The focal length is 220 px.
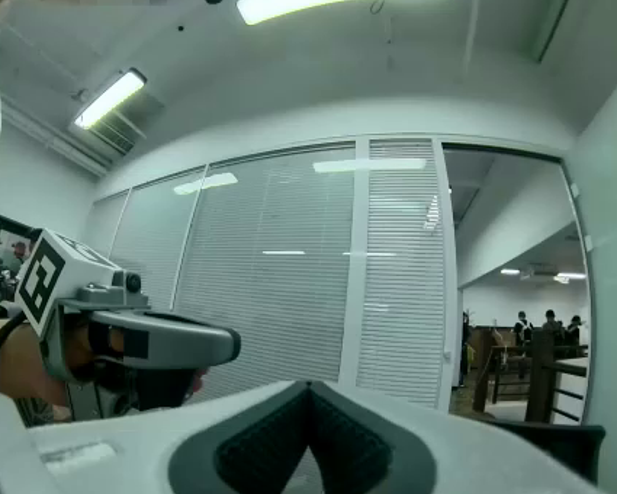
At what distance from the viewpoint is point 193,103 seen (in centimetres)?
237.9

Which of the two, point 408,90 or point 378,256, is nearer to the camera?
point 378,256

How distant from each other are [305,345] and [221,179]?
1455 mm

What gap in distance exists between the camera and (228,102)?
2118 millimetres

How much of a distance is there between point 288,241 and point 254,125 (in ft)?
3.991

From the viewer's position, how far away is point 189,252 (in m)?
1.597

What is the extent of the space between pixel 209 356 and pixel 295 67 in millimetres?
2732

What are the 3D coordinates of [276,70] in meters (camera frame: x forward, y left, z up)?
(2.082, 0.347, 1.945)

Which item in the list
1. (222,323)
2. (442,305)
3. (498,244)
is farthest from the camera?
(498,244)

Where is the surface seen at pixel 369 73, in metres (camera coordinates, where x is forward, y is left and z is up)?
(1.702, -0.541, 1.586)

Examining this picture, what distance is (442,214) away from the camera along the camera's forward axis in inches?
44.40

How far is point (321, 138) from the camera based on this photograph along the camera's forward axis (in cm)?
155.0

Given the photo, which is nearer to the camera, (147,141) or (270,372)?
(270,372)

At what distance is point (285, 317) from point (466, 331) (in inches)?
207.30

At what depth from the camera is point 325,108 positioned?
166.8cm

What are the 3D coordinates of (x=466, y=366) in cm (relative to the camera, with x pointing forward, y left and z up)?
(405.0, -379.1, -276.7)

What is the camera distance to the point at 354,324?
1.071m

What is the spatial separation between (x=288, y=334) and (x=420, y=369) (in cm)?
73.0

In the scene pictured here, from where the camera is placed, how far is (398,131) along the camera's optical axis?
1.404m

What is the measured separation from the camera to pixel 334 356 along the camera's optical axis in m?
1.065

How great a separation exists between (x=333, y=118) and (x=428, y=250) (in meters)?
1.231

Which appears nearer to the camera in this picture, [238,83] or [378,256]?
[378,256]

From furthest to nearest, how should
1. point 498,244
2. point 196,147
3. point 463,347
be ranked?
point 463,347
point 498,244
point 196,147
